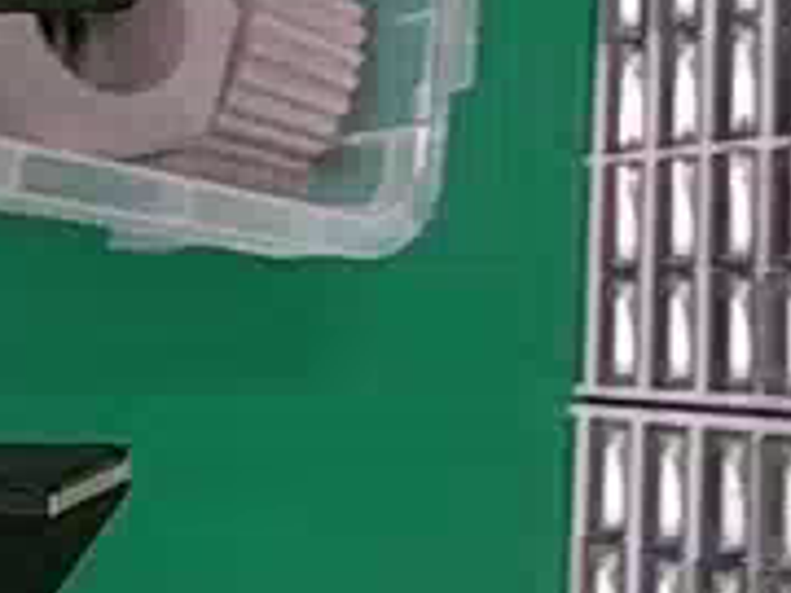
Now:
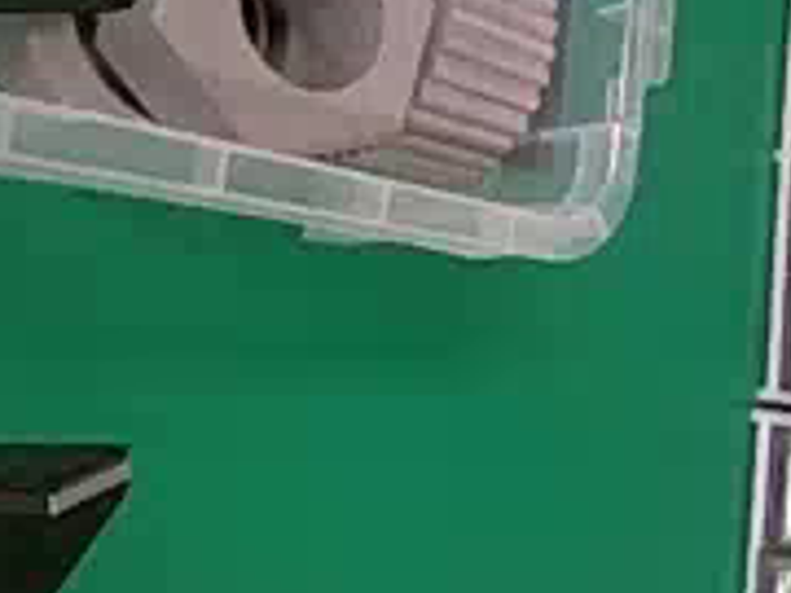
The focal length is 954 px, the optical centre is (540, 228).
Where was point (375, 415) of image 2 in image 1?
[190, 424]
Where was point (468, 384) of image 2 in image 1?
[286, 389]
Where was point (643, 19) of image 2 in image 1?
[448, 29]
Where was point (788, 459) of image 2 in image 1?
[606, 449]
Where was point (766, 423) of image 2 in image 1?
[585, 417]
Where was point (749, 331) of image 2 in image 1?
[564, 330]
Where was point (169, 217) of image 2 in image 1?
out of view
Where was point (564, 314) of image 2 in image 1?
[383, 317]
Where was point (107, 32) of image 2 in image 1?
out of view
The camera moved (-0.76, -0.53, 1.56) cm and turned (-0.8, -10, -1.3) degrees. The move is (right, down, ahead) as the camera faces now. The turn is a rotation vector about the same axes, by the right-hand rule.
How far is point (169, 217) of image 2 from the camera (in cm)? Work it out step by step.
Same point in image 1: out of view, so can't triangulate
Depth by eye ≈ 36.5 cm
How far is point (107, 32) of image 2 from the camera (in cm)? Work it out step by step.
Same point in image 1: out of view, so can't triangulate
Depth by eye ≈ 28.2 cm
